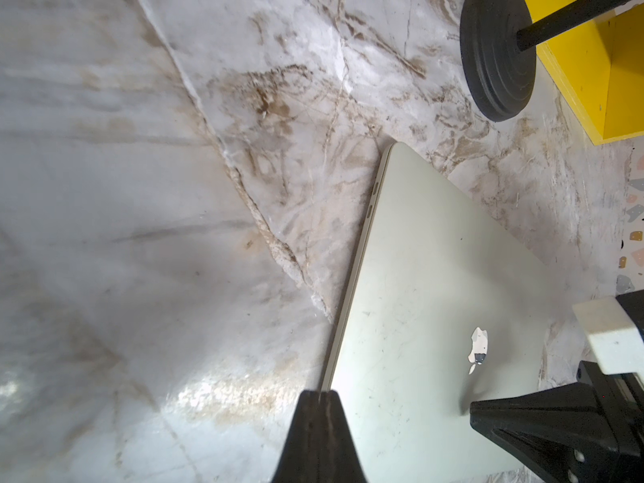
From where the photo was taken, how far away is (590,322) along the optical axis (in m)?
0.154

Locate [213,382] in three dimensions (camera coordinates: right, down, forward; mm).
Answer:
(-52, 63, 127)

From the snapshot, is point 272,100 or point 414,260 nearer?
point 272,100

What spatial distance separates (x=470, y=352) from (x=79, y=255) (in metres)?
0.271

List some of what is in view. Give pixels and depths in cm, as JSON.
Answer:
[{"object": "lid", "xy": [422, 292], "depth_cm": 19.5}]

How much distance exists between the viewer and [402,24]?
19.2cm

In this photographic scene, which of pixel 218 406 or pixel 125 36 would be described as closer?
pixel 125 36

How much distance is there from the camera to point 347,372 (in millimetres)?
160

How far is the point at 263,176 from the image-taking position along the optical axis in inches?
5.45

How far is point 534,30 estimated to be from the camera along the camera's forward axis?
235mm

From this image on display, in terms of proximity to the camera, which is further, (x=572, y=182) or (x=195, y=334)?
(x=572, y=182)

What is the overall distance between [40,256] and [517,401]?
29.0cm

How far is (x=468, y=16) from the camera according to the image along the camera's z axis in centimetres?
22.9

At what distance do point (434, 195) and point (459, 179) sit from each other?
51 millimetres

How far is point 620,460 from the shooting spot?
0.156 meters

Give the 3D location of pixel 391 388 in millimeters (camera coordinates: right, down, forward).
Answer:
(47, 93, 179)

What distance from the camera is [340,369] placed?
15.7 cm
